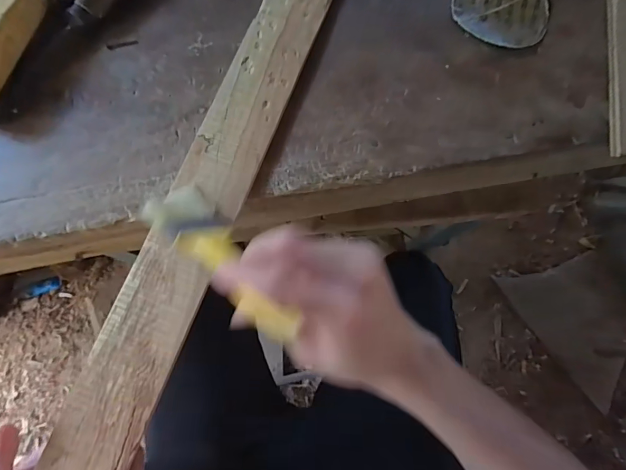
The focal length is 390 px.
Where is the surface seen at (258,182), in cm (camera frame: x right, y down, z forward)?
(-4.9, -4.7, 34.4)

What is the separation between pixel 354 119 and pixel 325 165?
2.05 inches

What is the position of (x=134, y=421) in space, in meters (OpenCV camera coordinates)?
(-0.133, 0.138, 0.295)

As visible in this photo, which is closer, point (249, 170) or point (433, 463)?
point (249, 170)

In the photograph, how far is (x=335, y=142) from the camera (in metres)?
0.35

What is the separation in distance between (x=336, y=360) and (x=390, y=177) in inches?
6.93

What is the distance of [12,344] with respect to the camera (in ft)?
3.41

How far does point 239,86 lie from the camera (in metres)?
0.35

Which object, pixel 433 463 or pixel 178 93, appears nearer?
pixel 178 93

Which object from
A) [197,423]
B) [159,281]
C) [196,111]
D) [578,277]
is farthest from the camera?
[578,277]

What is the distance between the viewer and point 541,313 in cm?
105.4

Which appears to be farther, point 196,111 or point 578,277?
point 578,277

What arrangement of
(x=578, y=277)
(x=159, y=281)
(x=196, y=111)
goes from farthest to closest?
(x=578, y=277), (x=196, y=111), (x=159, y=281)

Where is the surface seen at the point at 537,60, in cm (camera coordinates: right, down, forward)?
(21.6, -16.9, 38.1)

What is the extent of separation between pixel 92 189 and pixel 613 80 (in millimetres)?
485

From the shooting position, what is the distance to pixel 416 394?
0.29m

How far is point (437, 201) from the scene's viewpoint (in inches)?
17.96

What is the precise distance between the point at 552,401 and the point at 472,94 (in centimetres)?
94.4

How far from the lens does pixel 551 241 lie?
112.5cm

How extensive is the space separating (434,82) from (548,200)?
0.96m

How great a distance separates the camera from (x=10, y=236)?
1.058 feet

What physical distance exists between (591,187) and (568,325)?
1.351ft

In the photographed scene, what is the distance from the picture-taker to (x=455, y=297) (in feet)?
3.57
